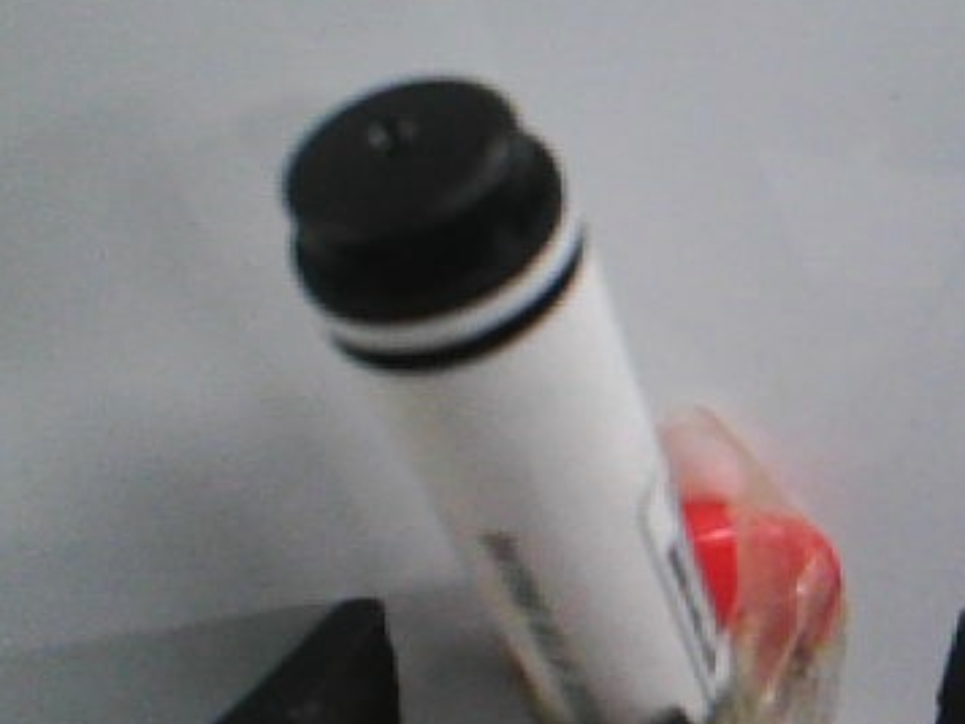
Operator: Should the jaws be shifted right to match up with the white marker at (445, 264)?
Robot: No.
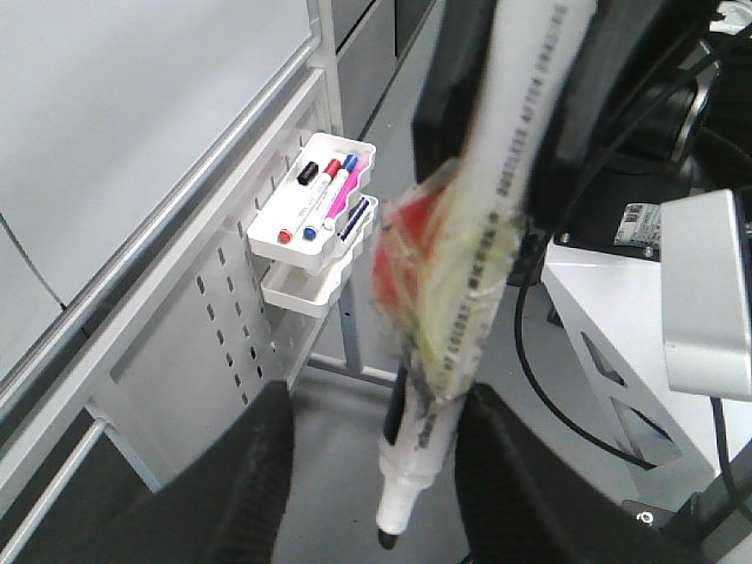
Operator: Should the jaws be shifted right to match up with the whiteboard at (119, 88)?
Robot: No.
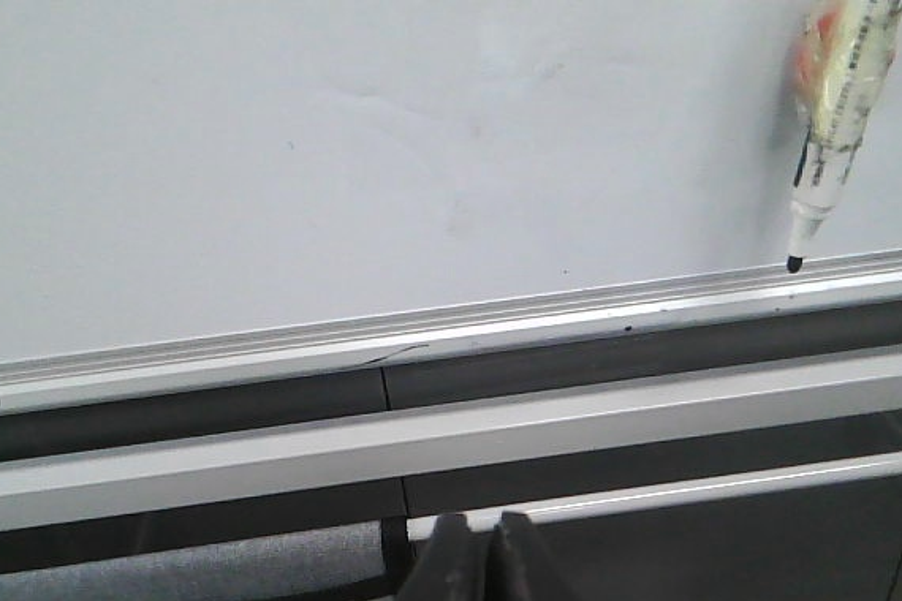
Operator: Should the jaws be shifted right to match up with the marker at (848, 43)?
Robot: Yes.
